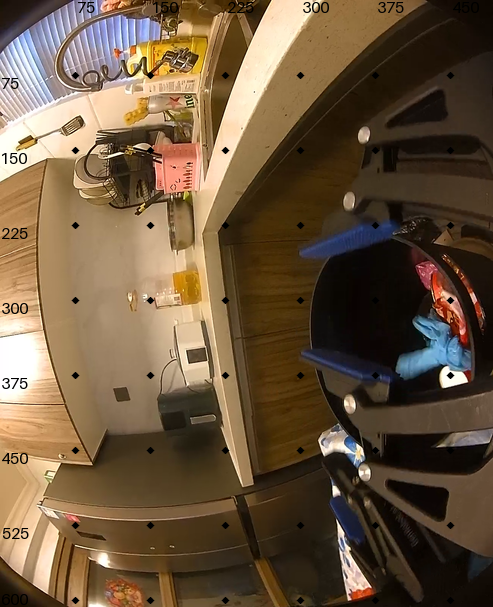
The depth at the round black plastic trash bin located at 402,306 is 13 in.
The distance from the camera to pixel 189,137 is 29 in.
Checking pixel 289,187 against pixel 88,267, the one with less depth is pixel 289,187.
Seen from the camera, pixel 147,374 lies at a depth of 47 in.
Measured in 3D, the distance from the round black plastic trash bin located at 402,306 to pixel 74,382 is 53 in.
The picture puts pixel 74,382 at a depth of 36 in.
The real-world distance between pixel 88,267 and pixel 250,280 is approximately 38 in.
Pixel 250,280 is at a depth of 29 in.
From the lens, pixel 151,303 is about 39 in away.
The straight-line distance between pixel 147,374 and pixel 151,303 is 18 in.
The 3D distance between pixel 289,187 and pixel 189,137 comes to 24 in.
